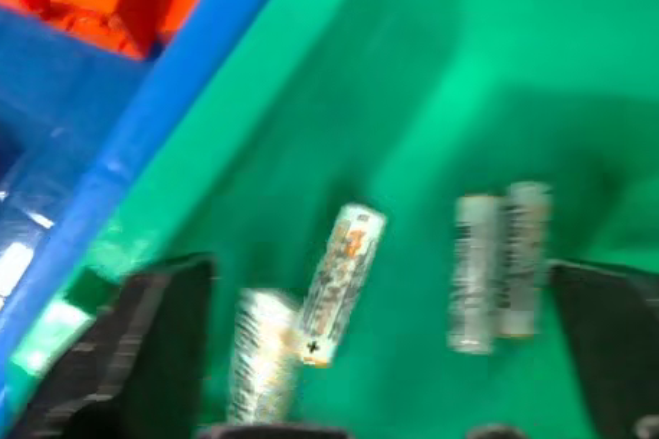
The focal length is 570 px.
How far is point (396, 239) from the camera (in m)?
0.182
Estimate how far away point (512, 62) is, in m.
0.163
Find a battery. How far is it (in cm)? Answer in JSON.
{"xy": [341, 272], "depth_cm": 17.3}
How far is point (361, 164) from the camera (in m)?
0.175
